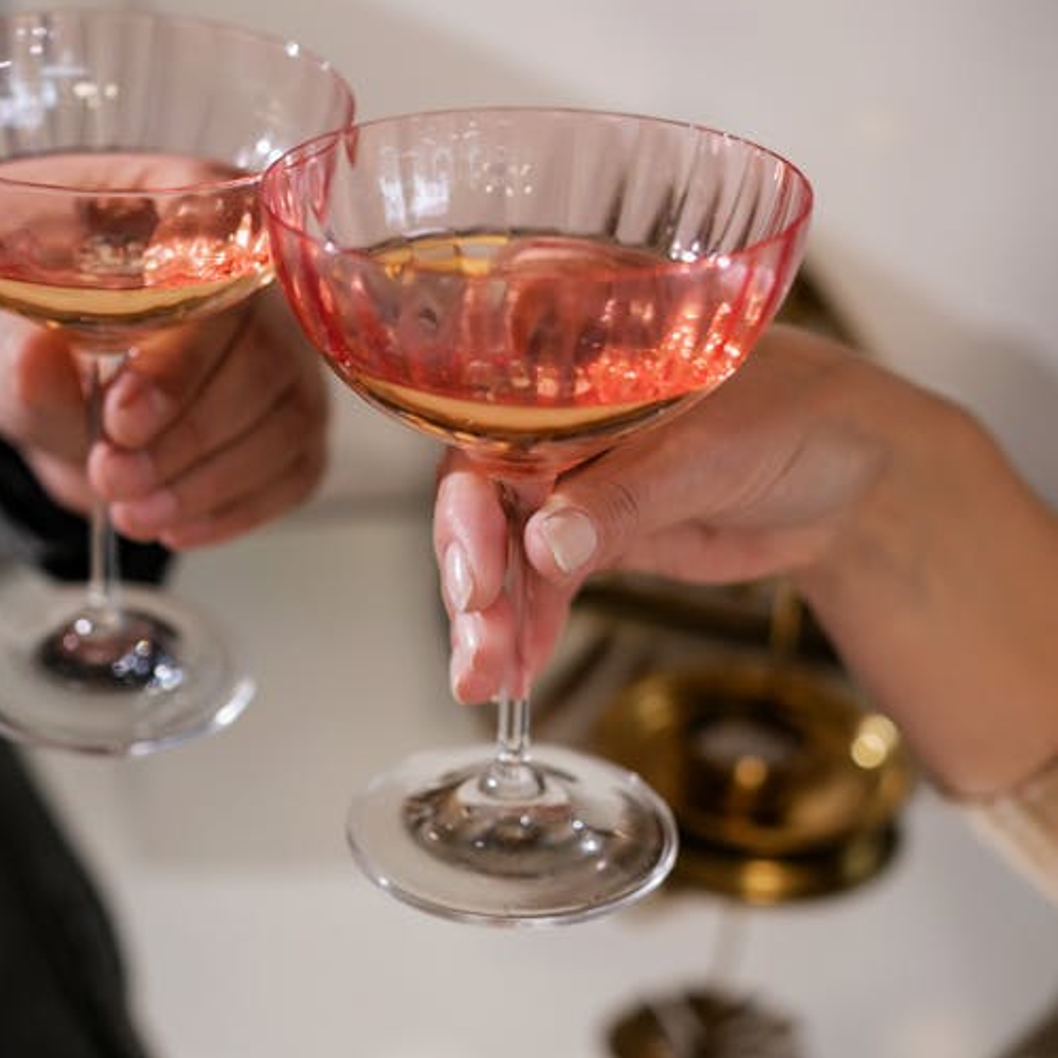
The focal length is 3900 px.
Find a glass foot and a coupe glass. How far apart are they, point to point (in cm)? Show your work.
Glass foot: pixel (511, 836), depth ≈ 80.9 cm
Coupe glass: pixel (527, 388), depth ≈ 71.8 cm
Gap in the image plane ≈ 8.5 cm
Depth gap = 80.9 − 71.8 = 9.1 cm
Total distance = √(gap in the image plane² + depth gap²) = √(8.5² + 9.1²) = 12.5 cm
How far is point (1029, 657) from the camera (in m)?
0.873
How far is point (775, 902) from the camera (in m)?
0.932
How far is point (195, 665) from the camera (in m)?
0.902
